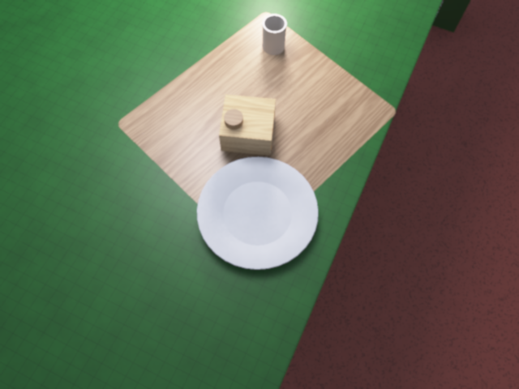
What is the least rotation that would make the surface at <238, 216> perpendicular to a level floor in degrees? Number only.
90

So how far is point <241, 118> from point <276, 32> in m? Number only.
0.254

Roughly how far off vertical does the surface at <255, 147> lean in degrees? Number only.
0

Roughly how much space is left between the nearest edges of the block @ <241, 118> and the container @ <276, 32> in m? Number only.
0.177

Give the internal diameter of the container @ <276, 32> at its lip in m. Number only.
0.049

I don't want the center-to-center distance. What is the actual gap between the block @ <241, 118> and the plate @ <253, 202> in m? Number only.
0.016

